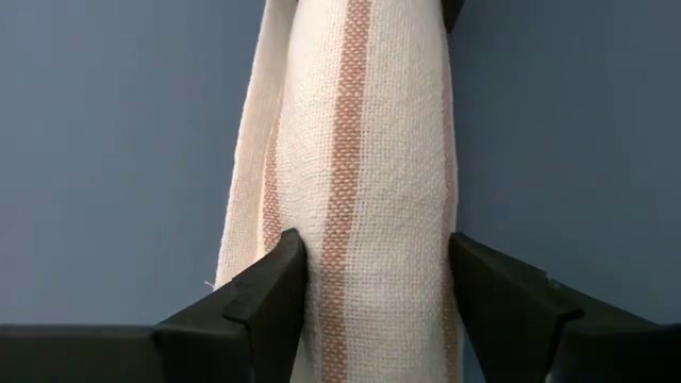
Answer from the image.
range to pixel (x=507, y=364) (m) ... 0.072
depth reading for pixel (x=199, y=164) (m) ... 0.141
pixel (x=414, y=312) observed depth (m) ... 0.094
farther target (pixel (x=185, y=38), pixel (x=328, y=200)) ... pixel (x=185, y=38)
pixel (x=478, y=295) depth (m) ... 0.083
